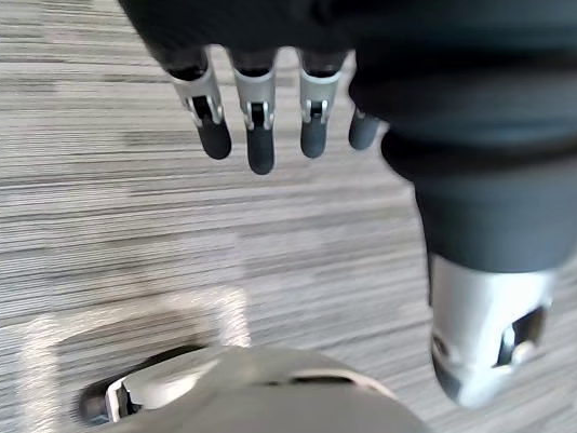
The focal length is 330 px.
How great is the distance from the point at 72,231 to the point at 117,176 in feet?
0.369

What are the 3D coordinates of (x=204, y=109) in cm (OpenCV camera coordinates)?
(-3.4, -4.4, 13.7)

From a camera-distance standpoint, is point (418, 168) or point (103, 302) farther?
point (103, 302)

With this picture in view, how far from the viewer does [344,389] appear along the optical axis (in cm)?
17.3

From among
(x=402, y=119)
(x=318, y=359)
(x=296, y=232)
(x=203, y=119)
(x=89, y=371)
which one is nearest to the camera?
(x=402, y=119)

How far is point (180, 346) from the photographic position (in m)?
0.535

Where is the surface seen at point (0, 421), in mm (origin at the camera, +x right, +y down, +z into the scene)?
(-401, 286, 450)

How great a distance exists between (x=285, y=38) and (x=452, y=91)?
1.41 inches

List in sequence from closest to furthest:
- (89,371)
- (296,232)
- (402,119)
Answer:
(402,119)
(89,371)
(296,232)

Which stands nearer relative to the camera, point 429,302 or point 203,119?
point 429,302

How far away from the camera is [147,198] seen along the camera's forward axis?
0.574 m

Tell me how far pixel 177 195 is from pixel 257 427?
498 millimetres

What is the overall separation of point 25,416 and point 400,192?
77.2cm

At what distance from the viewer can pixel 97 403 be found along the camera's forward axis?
48.6 cm

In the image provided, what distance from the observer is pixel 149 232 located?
56.2 cm

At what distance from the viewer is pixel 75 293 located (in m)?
0.511

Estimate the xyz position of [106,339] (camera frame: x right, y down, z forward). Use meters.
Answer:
(-0.282, 0.191, 0.508)

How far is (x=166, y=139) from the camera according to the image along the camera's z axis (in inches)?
23.96

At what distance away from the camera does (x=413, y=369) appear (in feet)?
2.124

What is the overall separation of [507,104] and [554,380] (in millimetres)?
1022

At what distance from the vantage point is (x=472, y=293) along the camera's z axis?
0.238ft

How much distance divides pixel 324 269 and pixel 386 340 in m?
0.190

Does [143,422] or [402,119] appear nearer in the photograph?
[402,119]
